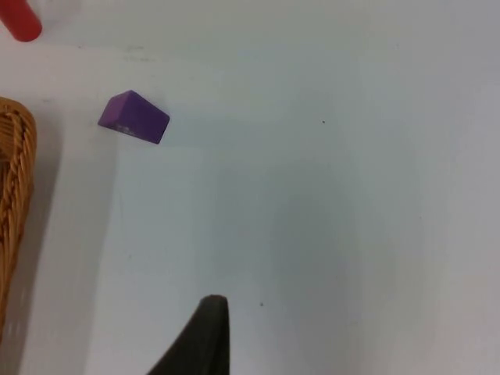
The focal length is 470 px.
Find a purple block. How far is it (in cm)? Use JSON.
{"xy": [135, 117], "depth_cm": 40.1}
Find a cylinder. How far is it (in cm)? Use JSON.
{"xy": [16, 19], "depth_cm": 43.2}
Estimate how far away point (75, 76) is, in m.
0.443
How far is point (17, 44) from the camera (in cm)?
45.7
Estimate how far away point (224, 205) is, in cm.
39.7
